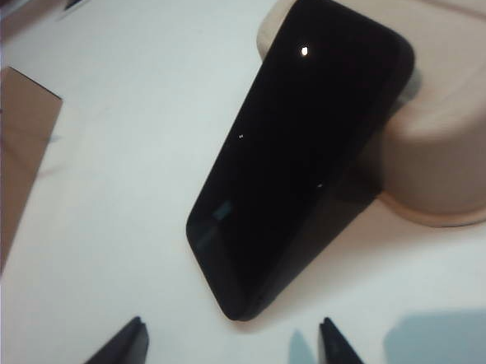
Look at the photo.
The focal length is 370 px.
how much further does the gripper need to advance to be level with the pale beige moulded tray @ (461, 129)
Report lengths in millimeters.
75 millimeters
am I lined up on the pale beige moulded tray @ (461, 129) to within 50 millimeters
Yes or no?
no
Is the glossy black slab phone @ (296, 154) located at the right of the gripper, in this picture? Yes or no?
yes
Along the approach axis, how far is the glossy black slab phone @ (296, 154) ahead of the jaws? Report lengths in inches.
3.9 inches
